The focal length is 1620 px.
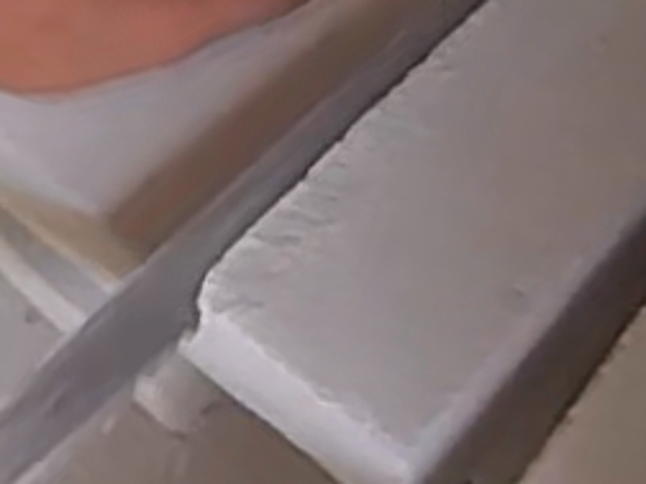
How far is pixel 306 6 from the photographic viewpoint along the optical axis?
464mm

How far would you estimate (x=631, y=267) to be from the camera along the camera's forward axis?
0.467 m

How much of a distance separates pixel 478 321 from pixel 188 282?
0.078 m

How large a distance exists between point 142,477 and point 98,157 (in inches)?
7.73

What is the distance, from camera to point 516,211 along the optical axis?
42.9 centimetres

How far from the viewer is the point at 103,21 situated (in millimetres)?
438

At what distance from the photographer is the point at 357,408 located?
0.416 metres

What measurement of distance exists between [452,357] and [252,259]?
0.196 feet

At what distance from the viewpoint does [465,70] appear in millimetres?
448

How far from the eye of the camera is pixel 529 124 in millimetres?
441

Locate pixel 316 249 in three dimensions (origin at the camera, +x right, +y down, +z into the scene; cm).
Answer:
(-0.2, 0.2, 43.3)

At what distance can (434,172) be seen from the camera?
0.437 metres

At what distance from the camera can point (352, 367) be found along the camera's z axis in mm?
419

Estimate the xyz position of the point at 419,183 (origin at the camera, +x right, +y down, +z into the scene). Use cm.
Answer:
(2.6, -1.6, 43.6)

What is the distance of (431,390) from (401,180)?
0.193 ft

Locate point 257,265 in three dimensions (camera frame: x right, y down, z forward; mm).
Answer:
(-18, 6, 433)
